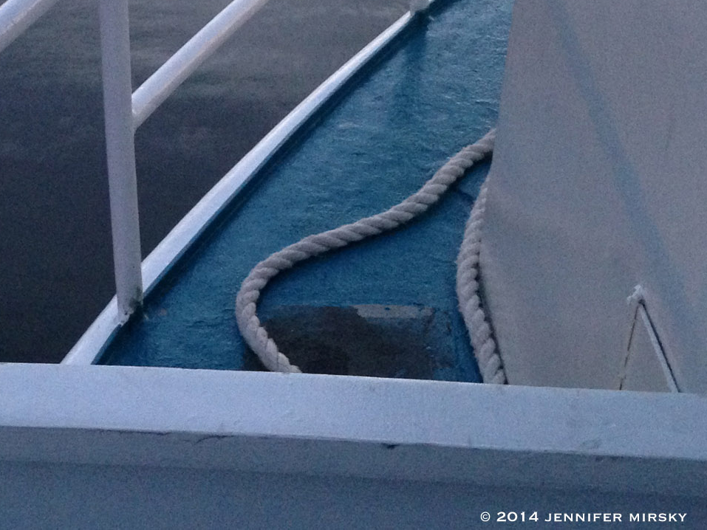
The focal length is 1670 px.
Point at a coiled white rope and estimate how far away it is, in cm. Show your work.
Pixel: (374, 229)
Endpoints: (235, 313), (481, 233)
Size in the image = √((481 − 235)² + (313 − 233)²) = 259 px
Real size ≈ 45.0 cm
Distance = focal length × real size / size in the image = 1670 × 45.0 / 259 = 290.2 cm
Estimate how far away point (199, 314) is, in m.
2.896
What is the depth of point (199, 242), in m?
3.075
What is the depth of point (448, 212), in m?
3.108
